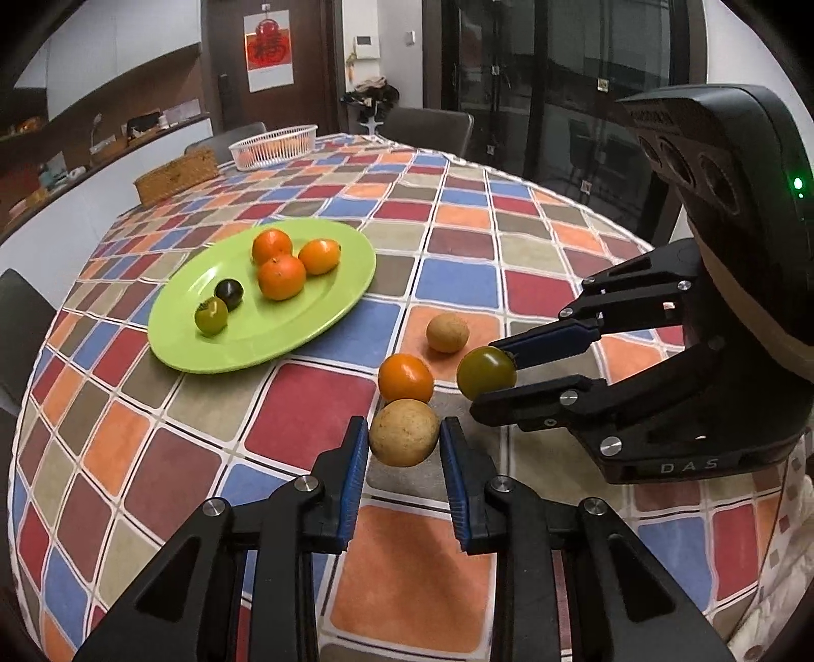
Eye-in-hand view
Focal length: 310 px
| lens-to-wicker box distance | 60 centimetres |
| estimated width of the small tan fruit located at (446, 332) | 3 centimetres |
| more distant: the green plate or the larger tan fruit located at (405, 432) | the green plate |
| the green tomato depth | 14 centimetres |
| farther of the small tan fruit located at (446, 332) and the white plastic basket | the white plastic basket |
